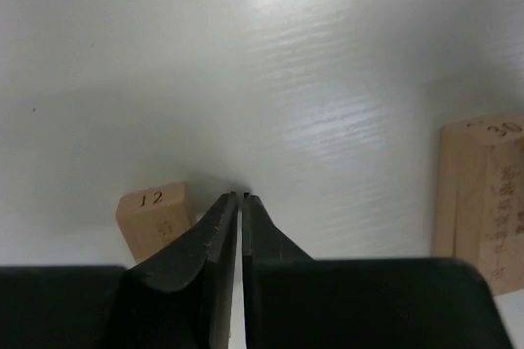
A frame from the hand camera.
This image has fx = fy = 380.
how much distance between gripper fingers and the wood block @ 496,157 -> around 92 millimeters
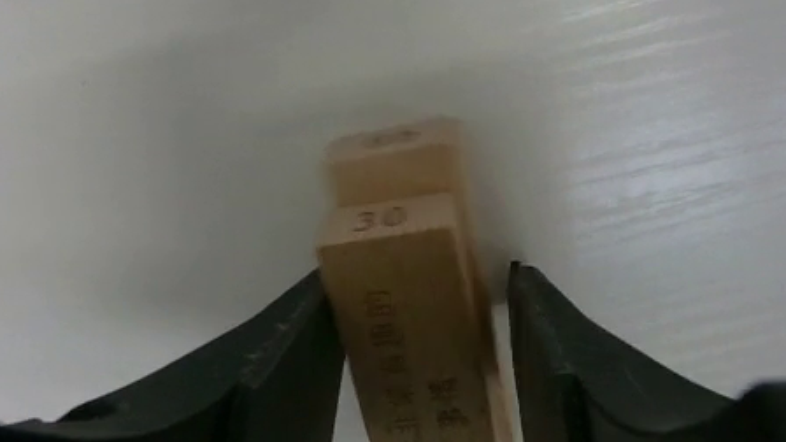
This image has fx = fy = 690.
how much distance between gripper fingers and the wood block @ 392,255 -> around 36 millimeters
